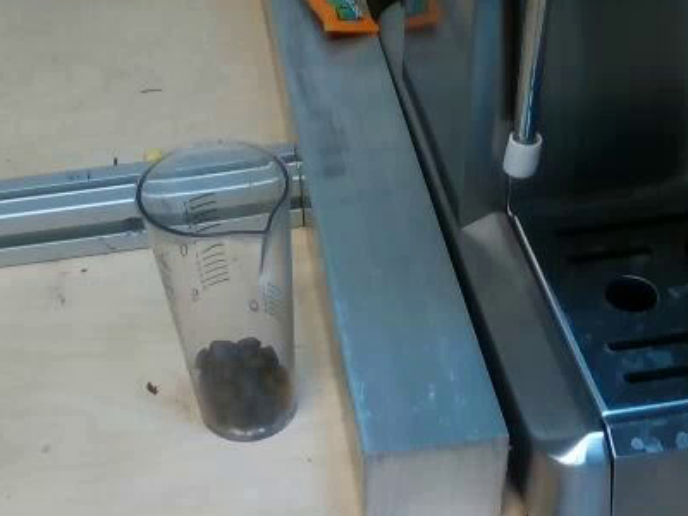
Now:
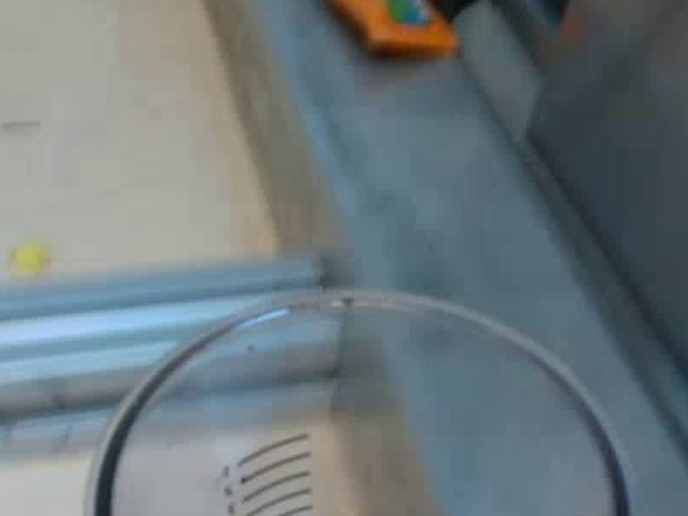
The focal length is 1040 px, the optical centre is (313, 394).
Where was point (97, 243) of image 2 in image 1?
[190, 146]
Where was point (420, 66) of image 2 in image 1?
[356, 43]
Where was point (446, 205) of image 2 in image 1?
[350, 114]
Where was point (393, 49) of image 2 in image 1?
[340, 34]
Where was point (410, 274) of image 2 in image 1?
[324, 146]
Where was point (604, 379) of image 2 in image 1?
[403, 189]
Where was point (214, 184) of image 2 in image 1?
[257, 114]
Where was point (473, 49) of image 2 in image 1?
[387, 31]
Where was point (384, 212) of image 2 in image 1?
[318, 118]
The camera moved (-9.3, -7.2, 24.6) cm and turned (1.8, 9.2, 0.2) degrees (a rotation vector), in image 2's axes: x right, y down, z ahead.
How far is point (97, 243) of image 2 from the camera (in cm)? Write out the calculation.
Same point in image 1: (190, 146)
Lens distortion: small
With the camera's turn undone = (190, 146) rotated by (-1.8, -9.2, -0.2) degrees = (17, 174)
Shift in x = 17 - 97 = -80 px
Pixels from centre = 17 - 313 = -296 px
Depth = (focal length × move right - pixels from centre × move ahead) / shift = (1040 × (-9.3) - (-296) × 24.6) / (-80) = (-9672 - (-7281.6)) / (-80) = -2390.4 / (-80) = 29.9 cm
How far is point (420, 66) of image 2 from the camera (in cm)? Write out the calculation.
Same point in image 1: (356, 43)
Lens distortion: small
With the camera's turn undone = (356, 43) rotated by (-1.8, -9.2, -0.2) degrees = (188, 77)
Shift in x = 188 - 420 = -232 px
Pixels from centre = 188 - 313 = -125 px
Depth = (focal length × move right - pixels from centre × move ahead) / shift = (1040 × (-9.3) - (-125) × 24.6) / (-232) = (-9672 - (-3075)) / (-232) = -6597 / (-232) = 28.4 cm
